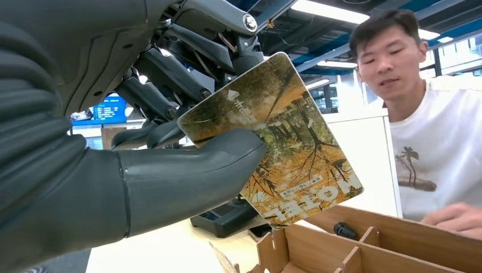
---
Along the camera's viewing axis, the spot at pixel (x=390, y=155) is four hundred seventy-seven millimetres out.
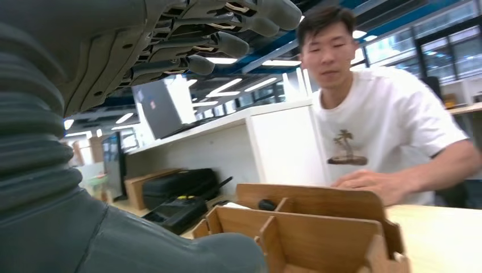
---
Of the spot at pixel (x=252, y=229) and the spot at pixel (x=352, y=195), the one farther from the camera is the spot at pixel (x=252, y=229).
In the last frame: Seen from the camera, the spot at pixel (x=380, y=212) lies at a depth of one hundred sixty-nine millimetres.
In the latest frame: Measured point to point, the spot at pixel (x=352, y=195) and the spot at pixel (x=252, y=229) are one hundred seven millimetres apart.
